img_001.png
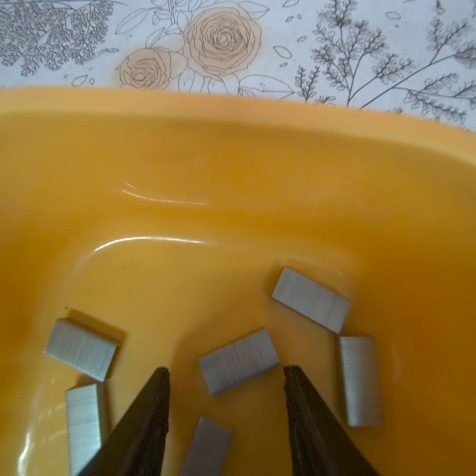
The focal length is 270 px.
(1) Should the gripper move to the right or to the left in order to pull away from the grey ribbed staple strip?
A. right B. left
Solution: B
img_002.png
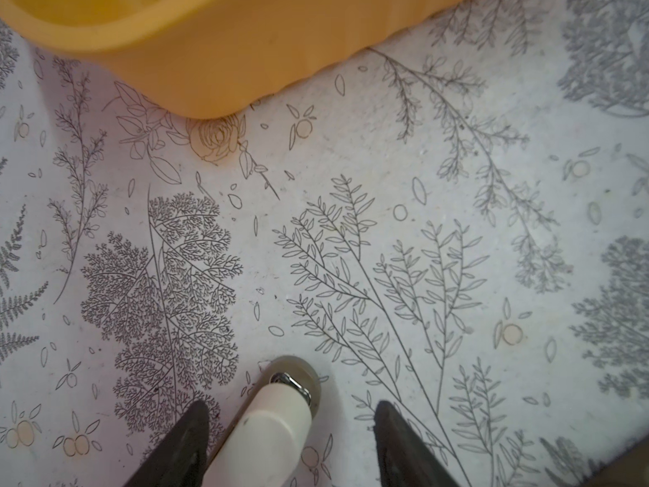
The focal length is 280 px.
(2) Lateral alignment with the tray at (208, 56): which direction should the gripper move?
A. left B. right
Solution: A
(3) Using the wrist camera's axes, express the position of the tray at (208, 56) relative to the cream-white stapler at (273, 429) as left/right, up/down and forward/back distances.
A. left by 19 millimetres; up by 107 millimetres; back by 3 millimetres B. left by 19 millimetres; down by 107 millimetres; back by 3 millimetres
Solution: A
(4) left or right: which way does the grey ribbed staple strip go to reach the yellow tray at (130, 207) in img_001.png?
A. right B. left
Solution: B
